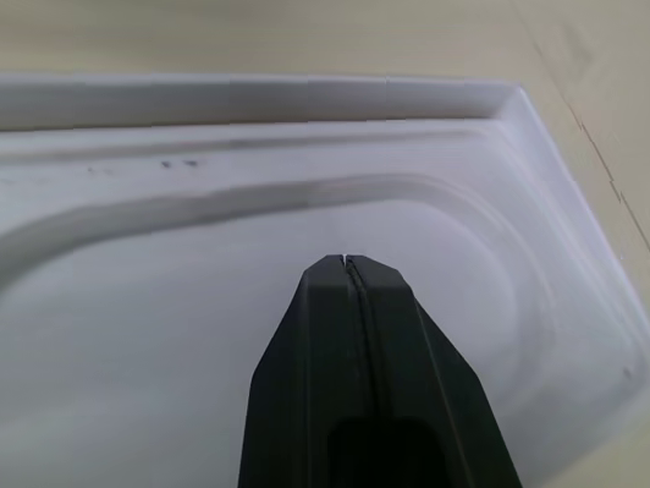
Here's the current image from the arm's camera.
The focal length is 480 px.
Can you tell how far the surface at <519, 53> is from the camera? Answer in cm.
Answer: 20.4
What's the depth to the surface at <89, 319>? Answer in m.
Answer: 0.083
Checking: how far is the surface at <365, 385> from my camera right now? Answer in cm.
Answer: 6.1
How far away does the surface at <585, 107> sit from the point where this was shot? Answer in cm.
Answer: 21.2
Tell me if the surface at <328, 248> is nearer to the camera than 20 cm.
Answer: yes
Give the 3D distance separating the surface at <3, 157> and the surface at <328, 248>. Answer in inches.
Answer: 2.6
